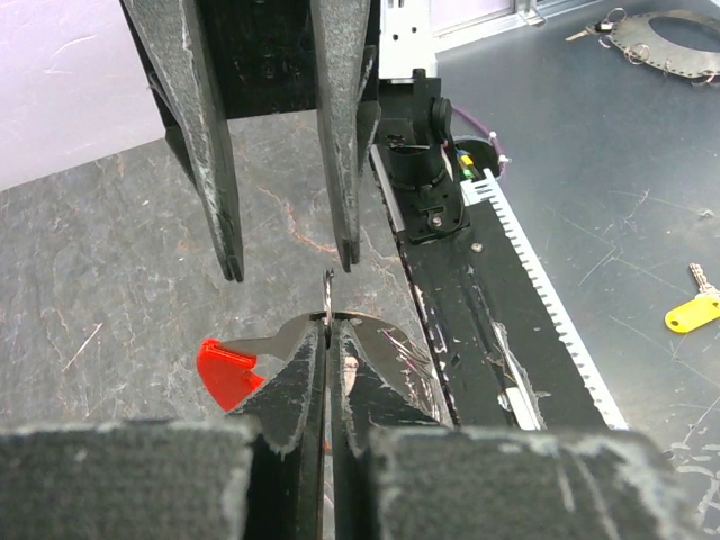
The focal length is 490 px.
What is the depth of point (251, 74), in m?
0.173
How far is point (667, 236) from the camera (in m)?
0.472
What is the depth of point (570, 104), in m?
0.611
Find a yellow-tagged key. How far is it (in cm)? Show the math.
Pixel: (700, 309)
Edge pixels: (669, 326), (719, 301)
Apparent size = sqrt((719 - 669)**2 + (326 - 301)**2) = 56 px
Actual size ~ 4.8 cm
Distance from the camera = focal length * actual size / apparent size = 490 * 4.8 / 56 = 42.0 cm
